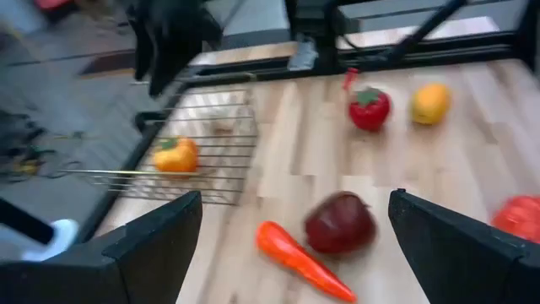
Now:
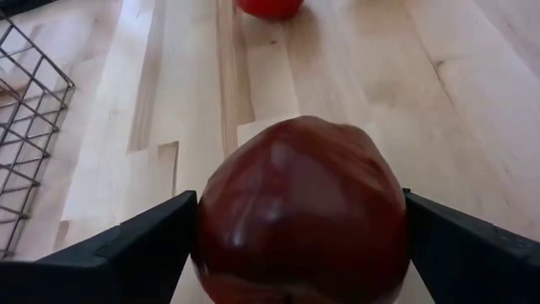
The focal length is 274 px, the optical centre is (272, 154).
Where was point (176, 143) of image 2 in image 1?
[314, 176]
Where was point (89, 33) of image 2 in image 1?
[264, 108]
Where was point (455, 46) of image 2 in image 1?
[448, 165]
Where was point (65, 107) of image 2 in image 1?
[255, 145]
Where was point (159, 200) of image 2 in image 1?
[305, 198]
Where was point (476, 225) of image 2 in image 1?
on the gripper
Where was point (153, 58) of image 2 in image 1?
[302, 132]
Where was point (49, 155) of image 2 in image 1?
[248, 166]
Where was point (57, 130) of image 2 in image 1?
[250, 156]
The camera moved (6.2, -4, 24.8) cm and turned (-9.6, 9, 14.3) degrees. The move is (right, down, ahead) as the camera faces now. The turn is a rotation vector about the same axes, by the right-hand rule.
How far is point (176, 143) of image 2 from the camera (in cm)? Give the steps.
Match in image 1: (314, 176)
Lens distortion: small
With the camera's turn undone = (314, 176) rotated by (9.6, -9, -14.3) degrees = (269, 125)
Parallax in x = 269 - 176 = 93 px
Pixels from centre = 269 - 272 = -3 px
Depth = (focal length × move right - pixels from centre × move ahead) / parallax = (274 × 6.2 - (-3) × 24.8) / 93 = (1698.8 - (-74.4)) / 93 = 1773.2 / 93 = 19.1 cm
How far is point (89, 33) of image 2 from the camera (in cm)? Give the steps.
Match in image 1: (264, 108)
Lens distortion: small
With the camera's turn undone = (264, 108) rotated by (9.6, -9, -14.3) degrees = (201, 67)
Parallax in x = 201 - 89 = 112 px
Pixels from centre = 201 - 272 = -71 px
Depth = (focal length × move right - pixels from centre × move ahead) / parallax = (274 × 6.2 - (-71) × 24.8) / 112 = (1698.8 - (-1760.8)) / 112 = 3459.6 / 112 = 30.9 cm
